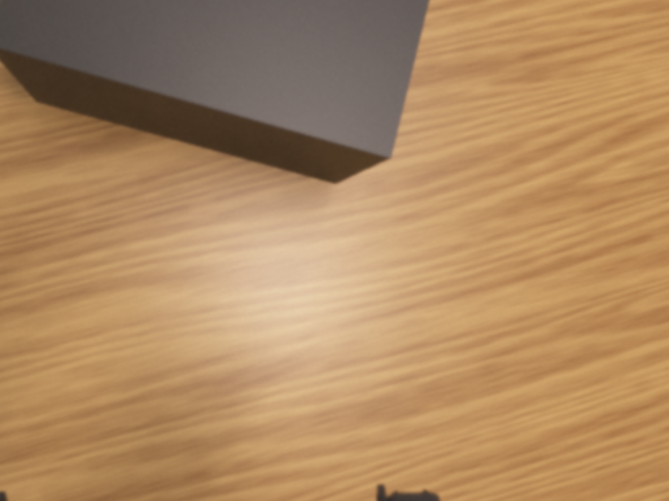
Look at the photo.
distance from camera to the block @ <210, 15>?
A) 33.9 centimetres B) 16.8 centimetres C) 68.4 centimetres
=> B)
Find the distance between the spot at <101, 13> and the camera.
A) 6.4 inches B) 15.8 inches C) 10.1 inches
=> A)
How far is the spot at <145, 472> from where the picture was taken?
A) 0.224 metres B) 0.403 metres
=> A)
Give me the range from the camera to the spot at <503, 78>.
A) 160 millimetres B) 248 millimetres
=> B)
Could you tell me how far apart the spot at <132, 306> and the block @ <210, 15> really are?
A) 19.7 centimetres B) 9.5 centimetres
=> B)
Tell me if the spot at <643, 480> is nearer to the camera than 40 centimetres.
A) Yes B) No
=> A)
